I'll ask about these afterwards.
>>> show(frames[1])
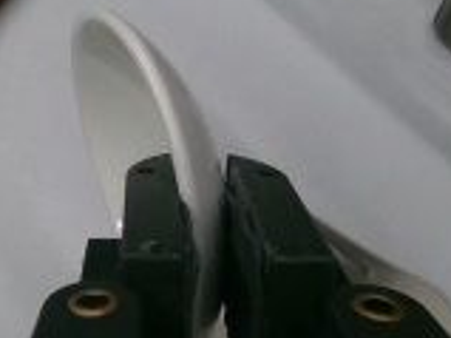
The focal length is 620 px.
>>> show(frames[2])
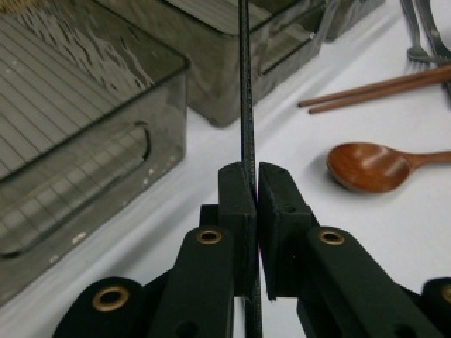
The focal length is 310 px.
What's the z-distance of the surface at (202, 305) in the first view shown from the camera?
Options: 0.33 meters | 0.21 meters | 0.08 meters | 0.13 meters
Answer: 0.08 meters
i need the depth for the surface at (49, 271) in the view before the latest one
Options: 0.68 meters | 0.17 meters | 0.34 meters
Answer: 0.17 meters
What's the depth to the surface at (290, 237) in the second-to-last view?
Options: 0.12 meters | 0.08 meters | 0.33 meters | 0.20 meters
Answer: 0.08 meters
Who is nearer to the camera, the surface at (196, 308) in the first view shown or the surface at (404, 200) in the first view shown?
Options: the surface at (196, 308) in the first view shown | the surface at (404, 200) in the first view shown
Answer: the surface at (196, 308) in the first view shown
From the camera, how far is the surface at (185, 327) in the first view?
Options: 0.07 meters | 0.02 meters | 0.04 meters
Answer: 0.07 meters
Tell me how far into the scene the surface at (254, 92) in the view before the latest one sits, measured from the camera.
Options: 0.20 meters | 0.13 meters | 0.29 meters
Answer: 0.20 meters
